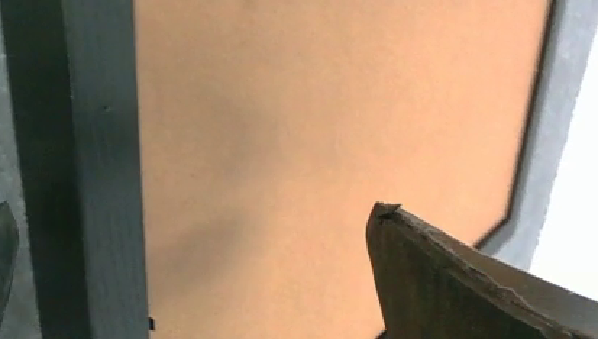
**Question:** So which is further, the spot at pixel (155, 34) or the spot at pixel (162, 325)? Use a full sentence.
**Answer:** Of the spot at pixel (155, 34) and the spot at pixel (162, 325), the one farther from the camera is the spot at pixel (162, 325).

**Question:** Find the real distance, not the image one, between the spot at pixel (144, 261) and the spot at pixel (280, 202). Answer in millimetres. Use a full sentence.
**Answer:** A straight line from the spot at pixel (144, 261) to the spot at pixel (280, 202) would be 70 millimetres long.

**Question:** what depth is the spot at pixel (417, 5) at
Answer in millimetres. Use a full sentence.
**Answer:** From the viewpoint of this photo, the spot at pixel (417, 5) is 277 millimetres away.

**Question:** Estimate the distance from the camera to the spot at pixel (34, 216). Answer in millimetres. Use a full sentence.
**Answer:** The spot at pixel (34, 216) appears at a camera distance of 149 millimetres.

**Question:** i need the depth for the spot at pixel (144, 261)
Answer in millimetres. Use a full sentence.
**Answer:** The spot at pixel (144, 261) sits 175 millimetres from the camera.

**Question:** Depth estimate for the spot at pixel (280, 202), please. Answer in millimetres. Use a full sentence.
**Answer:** The spot at pixel (280, 202) is at a depth of 233 millimetres.

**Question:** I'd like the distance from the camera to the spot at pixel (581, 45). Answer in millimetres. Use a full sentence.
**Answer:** As far as I can tell, the spot at pixel (581, 45) is 555 millimetres from the camera.

